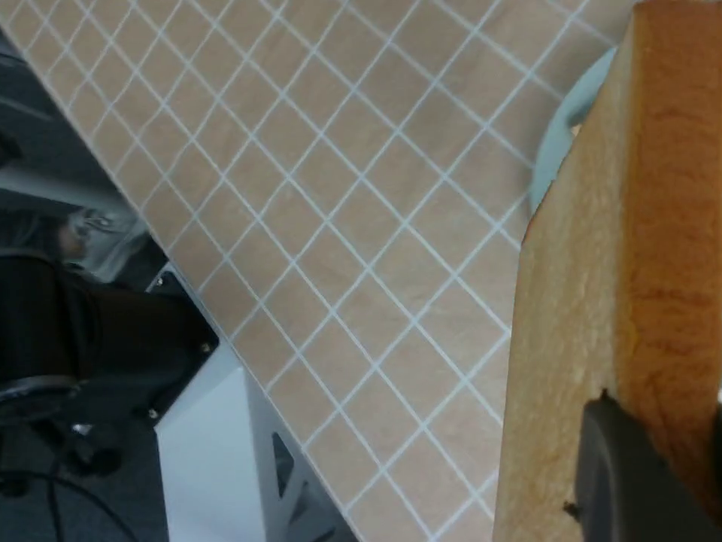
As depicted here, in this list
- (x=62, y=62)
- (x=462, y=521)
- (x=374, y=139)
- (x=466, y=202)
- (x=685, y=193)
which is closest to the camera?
(x=685, y=193)

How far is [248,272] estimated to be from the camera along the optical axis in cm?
51.8

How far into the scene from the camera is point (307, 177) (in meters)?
0.502

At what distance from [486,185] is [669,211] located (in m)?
0.329

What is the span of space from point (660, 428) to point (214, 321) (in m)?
0.464

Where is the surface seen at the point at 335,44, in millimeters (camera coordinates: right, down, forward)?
(-18, -168, 510)

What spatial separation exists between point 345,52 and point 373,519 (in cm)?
32.5

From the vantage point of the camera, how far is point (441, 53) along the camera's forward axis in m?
0.457

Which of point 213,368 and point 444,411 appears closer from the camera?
point 444,411

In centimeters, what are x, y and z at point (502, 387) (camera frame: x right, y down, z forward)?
(8.3, 6.8, 39.6)

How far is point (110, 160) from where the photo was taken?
2.062 feet

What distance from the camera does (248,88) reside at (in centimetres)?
54.9

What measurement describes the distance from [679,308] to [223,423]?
481mm

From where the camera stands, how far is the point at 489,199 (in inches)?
16.55

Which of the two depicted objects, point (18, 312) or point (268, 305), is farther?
point (268, 305)

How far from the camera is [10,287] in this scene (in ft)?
1.349

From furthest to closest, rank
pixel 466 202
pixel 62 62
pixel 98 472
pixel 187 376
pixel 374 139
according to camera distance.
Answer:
pixel 98 472
pixel 62 62
pixel 187 376
pixel 374 139
pixel 466 202

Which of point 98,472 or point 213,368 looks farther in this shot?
point 98,472

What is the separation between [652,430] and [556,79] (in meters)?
0.352

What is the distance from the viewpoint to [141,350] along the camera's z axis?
0.480 metres

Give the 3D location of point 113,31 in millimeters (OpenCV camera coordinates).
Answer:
(-232, -225, 655)

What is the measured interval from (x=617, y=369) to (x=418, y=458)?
338mm

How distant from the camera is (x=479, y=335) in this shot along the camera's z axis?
409 mm
